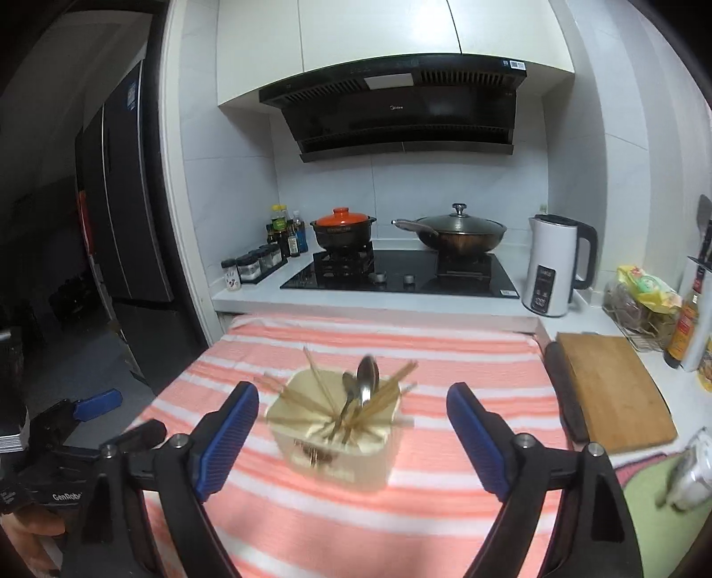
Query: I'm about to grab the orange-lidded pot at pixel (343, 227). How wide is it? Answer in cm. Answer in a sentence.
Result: The width of the orange-lidded pot at pixel (343, 227) is 20.3 centimeters.
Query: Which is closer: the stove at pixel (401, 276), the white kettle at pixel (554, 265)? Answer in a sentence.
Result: Looking at the stove at pixel (401, 276) and the white kettle at pixel (554, 265), the camera sits closer to the white kettle.
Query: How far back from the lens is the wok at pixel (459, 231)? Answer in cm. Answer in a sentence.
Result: The estimated depth of the wok at pixel (459, 231) from the camera is 72.7 centimeters.
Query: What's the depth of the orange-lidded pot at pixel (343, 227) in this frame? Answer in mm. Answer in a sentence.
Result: The orange-lidded pot at pixel (343, 227) is at a depth of 901 millimeters.
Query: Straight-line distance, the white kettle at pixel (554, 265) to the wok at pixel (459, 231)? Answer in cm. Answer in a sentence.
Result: The direct distance between the white kettle at pixel (554, 265) and the wok at pixel (459, 231) works out to 29.9 centimeters.
